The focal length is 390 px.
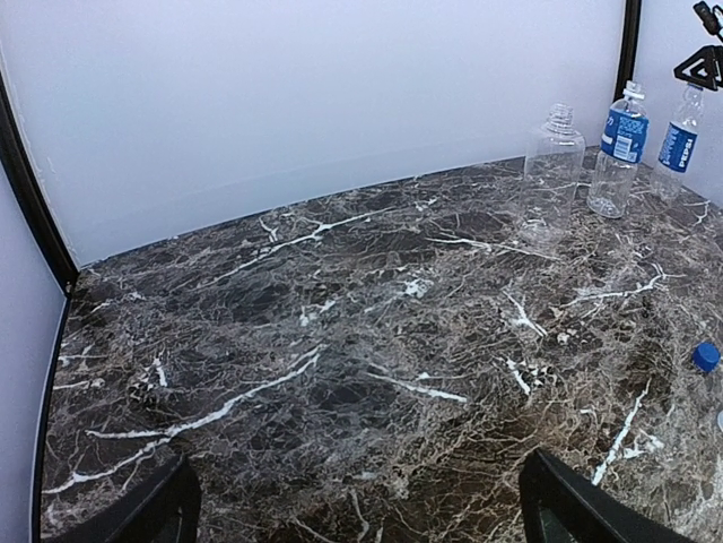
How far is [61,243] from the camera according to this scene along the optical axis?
0.464 meters

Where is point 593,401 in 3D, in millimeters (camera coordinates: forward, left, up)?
(271, -203, -108)

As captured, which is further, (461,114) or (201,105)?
(461,114)

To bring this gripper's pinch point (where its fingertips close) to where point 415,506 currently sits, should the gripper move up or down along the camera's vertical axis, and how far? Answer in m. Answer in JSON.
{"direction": "down", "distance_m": 0.101}

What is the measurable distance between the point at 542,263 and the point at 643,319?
5.41 inches

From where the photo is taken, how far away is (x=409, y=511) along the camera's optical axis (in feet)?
0.726

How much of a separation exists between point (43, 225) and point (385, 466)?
1.738 feet

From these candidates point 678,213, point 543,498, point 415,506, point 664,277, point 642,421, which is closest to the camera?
point 543,498

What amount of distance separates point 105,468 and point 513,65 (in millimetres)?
812

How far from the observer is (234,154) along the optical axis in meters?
0.518

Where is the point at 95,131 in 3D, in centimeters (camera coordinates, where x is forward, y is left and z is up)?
(41.6, 34.2, 18.6)

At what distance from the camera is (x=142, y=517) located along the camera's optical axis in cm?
6.2

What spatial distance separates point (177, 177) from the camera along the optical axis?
502mm

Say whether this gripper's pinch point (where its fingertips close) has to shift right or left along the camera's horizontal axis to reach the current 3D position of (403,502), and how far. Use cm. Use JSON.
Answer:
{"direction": "right", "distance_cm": 3.2}

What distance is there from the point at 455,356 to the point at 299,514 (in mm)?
183

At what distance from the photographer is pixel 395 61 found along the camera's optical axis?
1.725ft

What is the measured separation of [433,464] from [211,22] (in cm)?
53.4

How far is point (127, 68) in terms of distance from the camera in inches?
15.39

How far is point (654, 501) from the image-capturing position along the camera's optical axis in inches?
7.48

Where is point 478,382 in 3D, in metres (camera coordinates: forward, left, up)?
(0.300, -0.104, -0.091)

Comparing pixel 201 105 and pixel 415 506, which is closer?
pixel 415 506

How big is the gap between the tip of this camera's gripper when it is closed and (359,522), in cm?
16.6

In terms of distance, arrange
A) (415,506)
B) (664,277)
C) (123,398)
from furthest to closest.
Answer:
(664,277), (123,398), (415,506)

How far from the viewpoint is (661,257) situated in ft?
1.361

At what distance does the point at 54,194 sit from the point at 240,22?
349mm

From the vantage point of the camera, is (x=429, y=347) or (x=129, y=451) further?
(x=429, y=347)

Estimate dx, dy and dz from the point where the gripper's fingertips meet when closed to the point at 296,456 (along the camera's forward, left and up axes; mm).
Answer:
(166, 43, -79)
